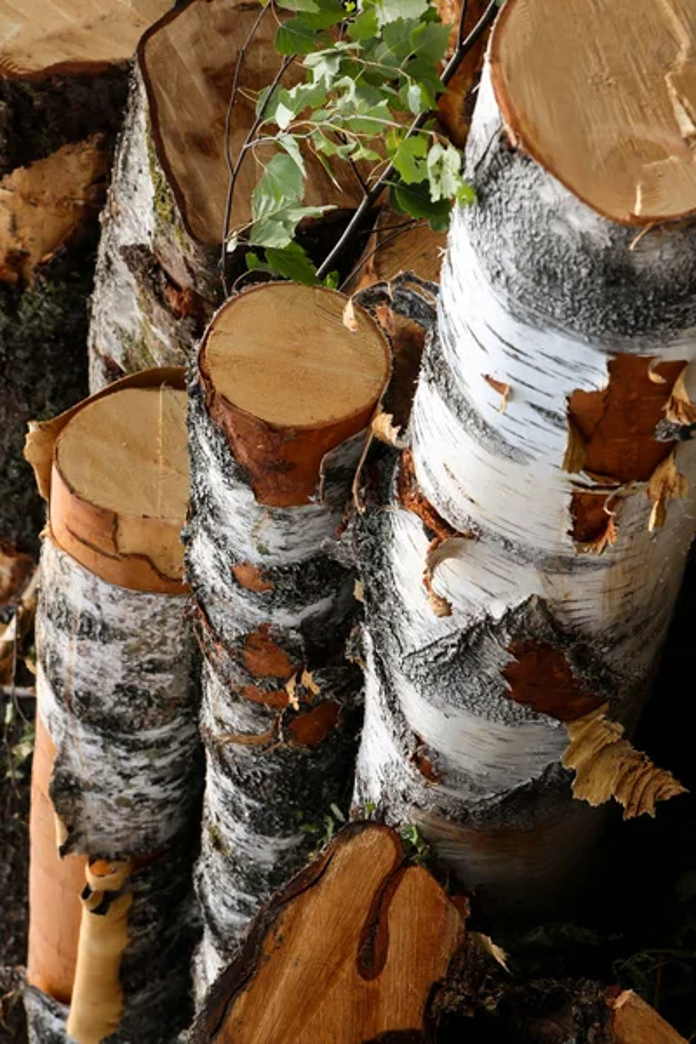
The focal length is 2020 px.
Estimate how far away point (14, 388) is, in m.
1.602
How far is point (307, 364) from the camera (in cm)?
113.0
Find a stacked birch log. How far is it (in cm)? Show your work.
Pixel: (275, 587)
Endpoints: (202, 989), (291, 289)
Size in the image = sqrt((291 - 202)^2 + (989 - 289)^2) = 706 px
Actual size ≈ 42.0 cm
Distance from the camera = focal length * actual size / size in the image = 2020 * 42.0 / 706 = 120.2 cm
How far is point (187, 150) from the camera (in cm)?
135.2
